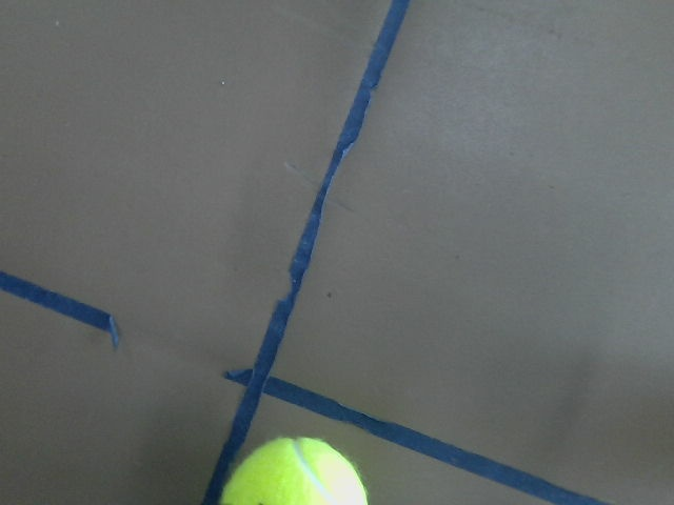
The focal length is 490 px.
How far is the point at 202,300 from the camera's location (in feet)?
0.905

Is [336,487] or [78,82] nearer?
[336,487]

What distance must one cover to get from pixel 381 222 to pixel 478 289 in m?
0.065

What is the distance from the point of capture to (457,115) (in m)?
0.279

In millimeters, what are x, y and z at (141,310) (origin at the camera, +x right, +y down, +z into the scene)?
(-112, 34, 277)

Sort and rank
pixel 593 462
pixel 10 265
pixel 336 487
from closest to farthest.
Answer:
1. pixel 336 487
2. pixel 593 462
3. pixel 10 265

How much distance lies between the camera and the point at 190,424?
10.62 inches

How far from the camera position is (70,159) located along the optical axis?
0.944 ft

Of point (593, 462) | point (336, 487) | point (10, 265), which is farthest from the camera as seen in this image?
point (10, 265)

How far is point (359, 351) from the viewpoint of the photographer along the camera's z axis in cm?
26.9

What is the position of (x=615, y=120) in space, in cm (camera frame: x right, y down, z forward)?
(15.7, -7.4, 27.4)

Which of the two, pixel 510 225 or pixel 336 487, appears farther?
pixel 510 225

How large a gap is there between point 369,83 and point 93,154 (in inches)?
6.60

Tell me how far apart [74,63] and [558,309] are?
316 mm

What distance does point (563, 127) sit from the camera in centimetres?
27.5

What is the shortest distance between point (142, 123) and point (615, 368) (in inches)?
11.81

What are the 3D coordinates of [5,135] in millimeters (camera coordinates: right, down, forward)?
(-199, -70, 291)

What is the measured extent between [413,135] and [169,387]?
0.651 feet

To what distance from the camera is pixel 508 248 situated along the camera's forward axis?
0.270 meters

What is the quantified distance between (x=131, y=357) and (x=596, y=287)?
262 millimetres

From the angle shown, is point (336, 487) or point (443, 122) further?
point (443, 122)

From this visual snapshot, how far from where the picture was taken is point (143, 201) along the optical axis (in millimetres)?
283

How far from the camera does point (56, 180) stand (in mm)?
287
